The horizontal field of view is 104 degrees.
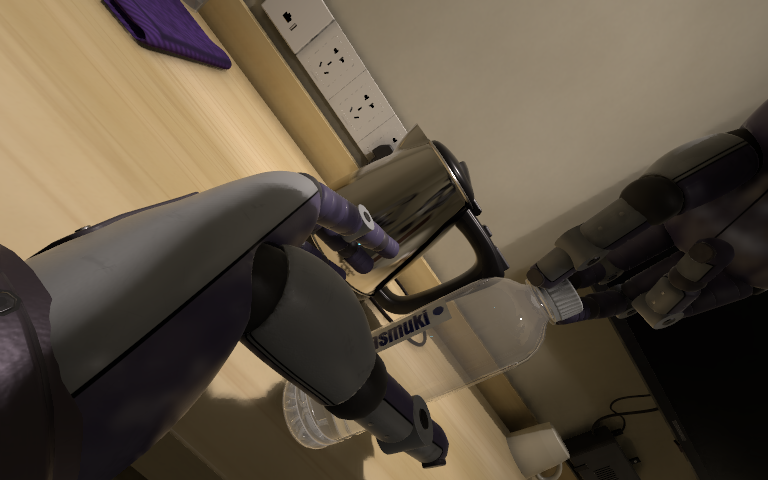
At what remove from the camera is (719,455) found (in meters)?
0.594

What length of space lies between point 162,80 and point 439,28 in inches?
16.06

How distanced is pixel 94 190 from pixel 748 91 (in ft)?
2.789

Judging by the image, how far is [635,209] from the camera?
150 mm

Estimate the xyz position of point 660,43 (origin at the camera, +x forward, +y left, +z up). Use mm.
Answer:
(479, -436, 310)

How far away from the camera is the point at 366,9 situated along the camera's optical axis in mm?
492

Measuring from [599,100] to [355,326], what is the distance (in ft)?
2.024

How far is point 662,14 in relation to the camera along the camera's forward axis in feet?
1.531

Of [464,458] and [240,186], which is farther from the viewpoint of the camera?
[464,458]

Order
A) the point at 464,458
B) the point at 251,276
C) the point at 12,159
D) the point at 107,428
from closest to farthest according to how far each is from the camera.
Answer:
the point at 107,428, the point at 251,276, the point at 12,159, the point at 464,458

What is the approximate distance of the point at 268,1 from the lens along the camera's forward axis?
486mm

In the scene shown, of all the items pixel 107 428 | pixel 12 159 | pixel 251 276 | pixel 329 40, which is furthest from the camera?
pixel 329 40

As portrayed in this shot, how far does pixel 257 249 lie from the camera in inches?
3.19

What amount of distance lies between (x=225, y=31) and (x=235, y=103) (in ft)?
0.583

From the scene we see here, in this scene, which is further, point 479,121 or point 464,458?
point 479,121

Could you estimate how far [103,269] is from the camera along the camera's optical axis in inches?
2.00

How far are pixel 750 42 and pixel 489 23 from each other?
40.1cm

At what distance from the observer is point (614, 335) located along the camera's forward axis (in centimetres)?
65.3

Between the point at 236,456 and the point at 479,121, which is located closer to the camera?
the point at 236,456

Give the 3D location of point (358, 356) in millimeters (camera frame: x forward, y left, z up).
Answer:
(93, 8, -36)

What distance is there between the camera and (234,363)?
7.89 inches

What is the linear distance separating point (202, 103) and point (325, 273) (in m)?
0.361

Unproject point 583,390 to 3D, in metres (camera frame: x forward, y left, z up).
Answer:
(0.705, -0.463, -0.349)
